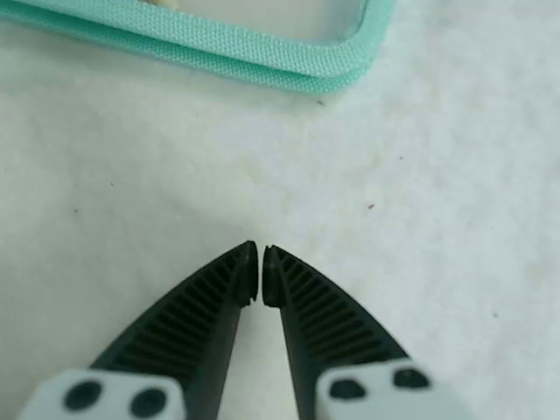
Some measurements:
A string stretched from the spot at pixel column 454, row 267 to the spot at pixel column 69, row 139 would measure 15.5 centimetres.
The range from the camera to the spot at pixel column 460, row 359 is 14.3 centimetres.
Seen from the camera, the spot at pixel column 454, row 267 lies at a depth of 14.8 centimetres.
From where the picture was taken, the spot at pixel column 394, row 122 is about 15.6 centimetres away.
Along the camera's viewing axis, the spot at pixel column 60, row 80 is 15.6 centimetres out.
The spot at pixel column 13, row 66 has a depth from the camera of 15.3 centimetres.
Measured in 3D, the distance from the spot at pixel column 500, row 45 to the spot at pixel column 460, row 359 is 12.4 centimetres.
